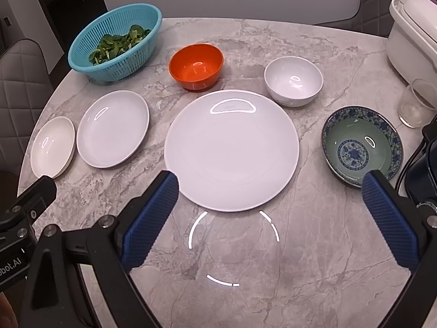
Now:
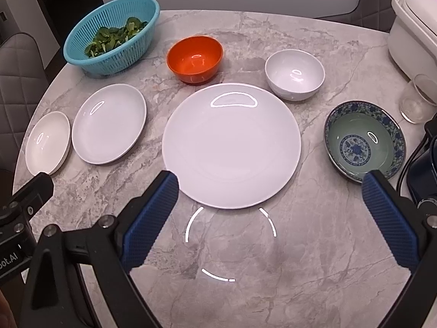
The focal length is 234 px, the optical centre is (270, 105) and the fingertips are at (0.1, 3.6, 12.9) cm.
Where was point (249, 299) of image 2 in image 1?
[248, 300]
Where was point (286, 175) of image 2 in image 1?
[284, 179]
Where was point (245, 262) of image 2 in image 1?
[245, 263]
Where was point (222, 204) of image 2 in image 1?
[222, 207]
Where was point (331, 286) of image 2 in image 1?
[329, 288]
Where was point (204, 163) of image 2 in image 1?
[205, 167]
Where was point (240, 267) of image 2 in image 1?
[239, 269]
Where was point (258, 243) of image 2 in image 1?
[257, 245]
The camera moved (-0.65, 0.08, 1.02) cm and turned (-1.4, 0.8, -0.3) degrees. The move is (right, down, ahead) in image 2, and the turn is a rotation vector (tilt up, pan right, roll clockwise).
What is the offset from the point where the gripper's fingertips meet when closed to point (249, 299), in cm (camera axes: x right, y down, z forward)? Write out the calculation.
In image 1: (248, 300)
Lens distortion: too large to triangulate
Estimated depth: about 23.2 cm
Right of the camera: about -2.7 cm
Down from the camera: about 25.9 cm
Offset = (right, down, depth) - fingertips = (-2.7, 25.9, 23.2) - (0.1, 3.6, 12.9) = (-2.8, 22.3, 10.3) cm
If I closed now, would that point be between the fingertips? no
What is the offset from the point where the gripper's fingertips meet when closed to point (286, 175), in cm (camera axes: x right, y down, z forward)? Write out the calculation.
In image 1: (284, 179)
Lens distortion: small
Corrected for the turn = (284, 179) rotated by (1.4, -0.8, 0.3) degrees = (280, 173)
Disparity in x = 280 - 286 = -6 px, too small to triangulate
Estimated depth: about 33.7 cm
Right of the camera: about 2.4 cm
Down from the camera: about 10.3 cm
Offset = (right, down, depth) - fingertips = (2.4, 10.3, 33.7) - (0.1, 3.6, 12.9) = (2.3, 6.7, 20.8) cm
If I closed now, would that point be between the fingertips? no
